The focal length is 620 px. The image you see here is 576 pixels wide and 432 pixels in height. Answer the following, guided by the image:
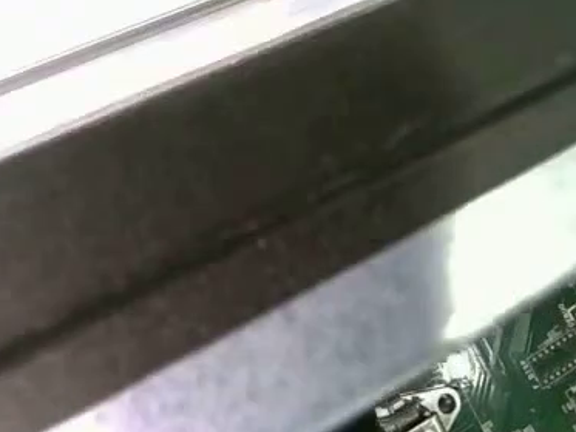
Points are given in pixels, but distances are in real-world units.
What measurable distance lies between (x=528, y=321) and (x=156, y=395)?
187mm

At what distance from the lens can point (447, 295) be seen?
1.25 inches

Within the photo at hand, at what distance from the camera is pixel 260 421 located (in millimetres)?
29

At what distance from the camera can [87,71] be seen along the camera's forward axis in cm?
19.7

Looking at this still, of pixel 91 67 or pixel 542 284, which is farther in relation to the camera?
pixel 91 67

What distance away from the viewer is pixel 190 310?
28 millimetres

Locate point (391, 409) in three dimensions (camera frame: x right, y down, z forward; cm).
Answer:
(3.0, 5.5, 17.8)

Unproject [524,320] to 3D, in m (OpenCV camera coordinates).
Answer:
(0.074, 0.033, 0.193)

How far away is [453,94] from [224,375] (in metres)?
0.018

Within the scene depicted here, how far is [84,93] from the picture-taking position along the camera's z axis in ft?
0.641

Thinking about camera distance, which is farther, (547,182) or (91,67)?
(91,67)

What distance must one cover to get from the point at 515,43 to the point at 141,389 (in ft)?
0.086

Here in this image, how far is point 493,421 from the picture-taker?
0.187 meters

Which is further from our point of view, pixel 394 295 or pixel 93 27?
pixel 93 27

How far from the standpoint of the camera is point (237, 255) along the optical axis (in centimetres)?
2.9

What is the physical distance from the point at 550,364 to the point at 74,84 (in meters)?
0.175

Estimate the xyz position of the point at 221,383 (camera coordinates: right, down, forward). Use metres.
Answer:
(-0.003, 0.008, 0.028)

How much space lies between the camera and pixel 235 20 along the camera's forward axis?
0.683ft

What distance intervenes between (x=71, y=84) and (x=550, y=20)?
0.185 m

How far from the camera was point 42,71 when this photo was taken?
0.638ft

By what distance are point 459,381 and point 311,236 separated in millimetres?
172
